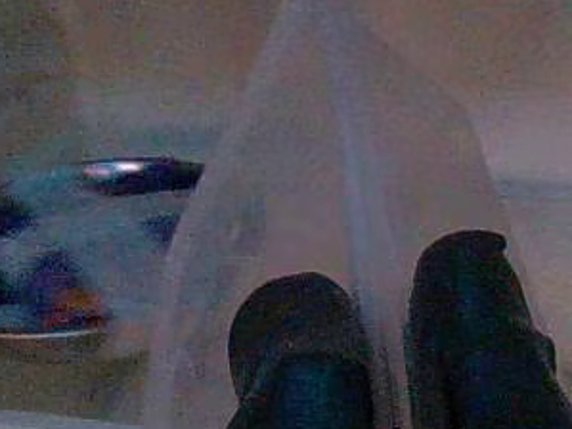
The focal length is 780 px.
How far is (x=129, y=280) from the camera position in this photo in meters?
0.318

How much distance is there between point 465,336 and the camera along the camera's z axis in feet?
0.250

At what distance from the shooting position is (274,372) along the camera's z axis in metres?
0.074

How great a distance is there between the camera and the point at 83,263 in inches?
13.04

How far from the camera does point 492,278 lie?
8.8 cm

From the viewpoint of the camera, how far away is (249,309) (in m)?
0.101

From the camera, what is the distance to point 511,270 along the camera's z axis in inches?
3.71

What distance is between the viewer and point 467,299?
8.3cm

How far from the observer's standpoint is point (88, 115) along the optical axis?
49.4 centimetres
